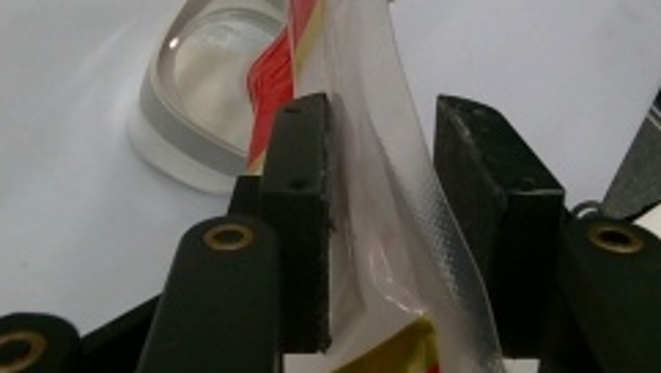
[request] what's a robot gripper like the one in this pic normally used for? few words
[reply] grasping and moving objects
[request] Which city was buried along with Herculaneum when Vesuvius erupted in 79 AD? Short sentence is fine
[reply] Pompeii was buried in that eruption.
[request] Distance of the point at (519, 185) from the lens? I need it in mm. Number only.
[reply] 81
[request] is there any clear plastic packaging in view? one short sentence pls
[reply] Yes, there's a clear plastic bag or pouch between the gripper jaws.
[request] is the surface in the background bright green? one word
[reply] No
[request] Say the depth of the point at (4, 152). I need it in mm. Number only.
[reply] 286
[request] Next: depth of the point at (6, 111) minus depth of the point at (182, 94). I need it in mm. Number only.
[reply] 53
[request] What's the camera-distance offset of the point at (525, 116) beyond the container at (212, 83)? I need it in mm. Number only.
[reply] 159
